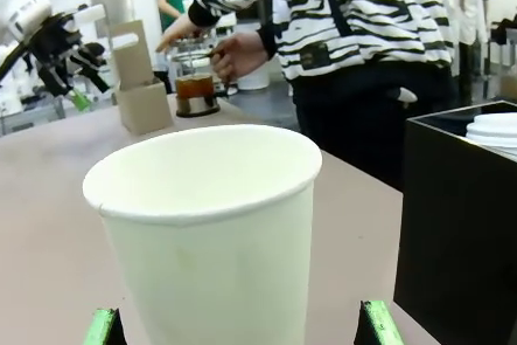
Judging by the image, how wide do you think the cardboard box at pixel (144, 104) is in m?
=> 0.099
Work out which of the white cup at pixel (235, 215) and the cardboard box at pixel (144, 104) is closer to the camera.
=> white cup
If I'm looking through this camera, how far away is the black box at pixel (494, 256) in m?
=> 0.193
